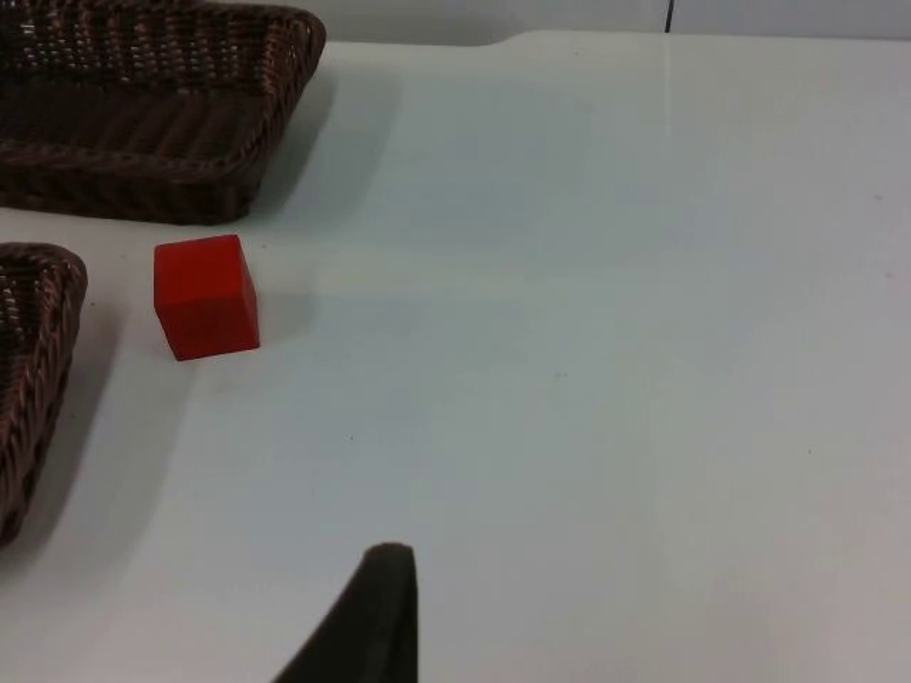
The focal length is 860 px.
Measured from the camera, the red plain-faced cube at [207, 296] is 46.9 centimeters away.
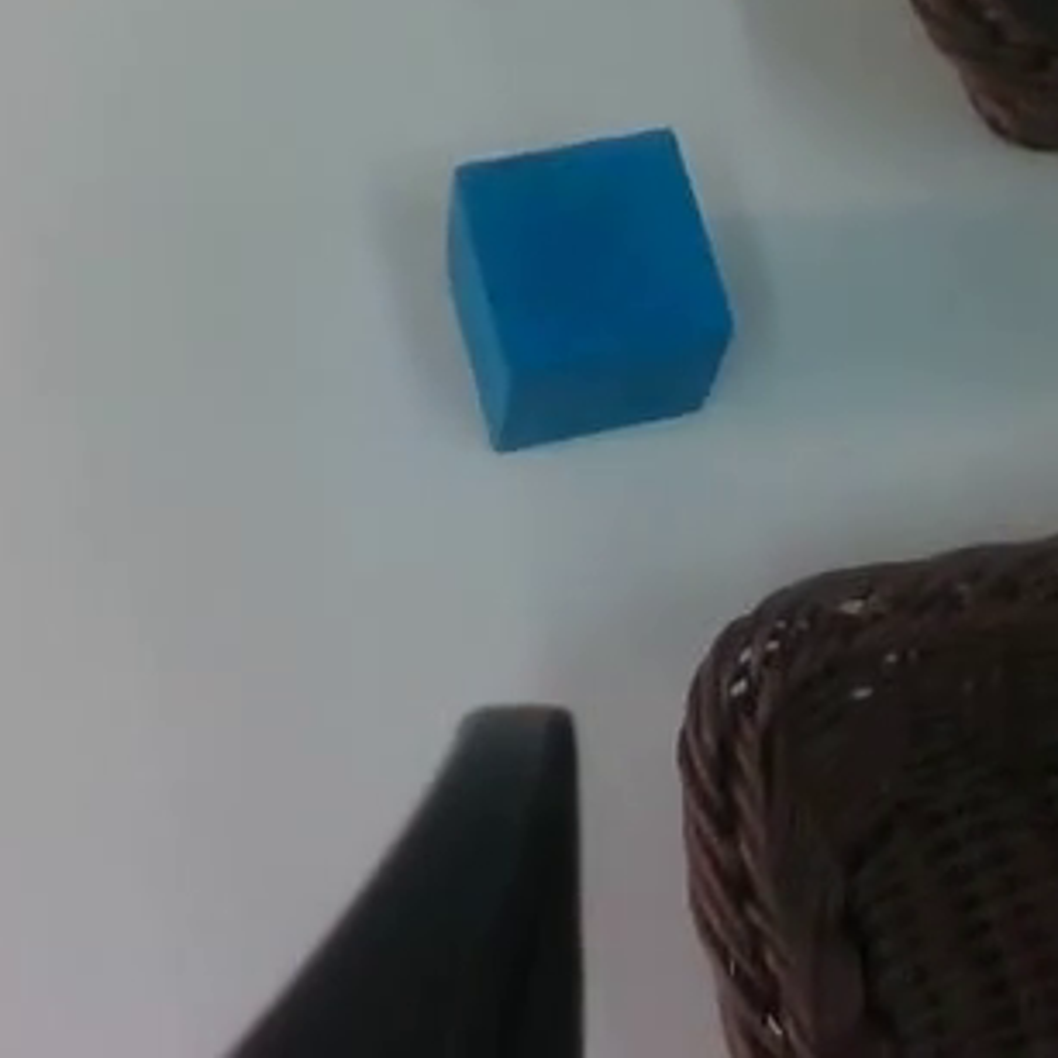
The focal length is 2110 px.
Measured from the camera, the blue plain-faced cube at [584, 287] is 43.8 centimeters away.
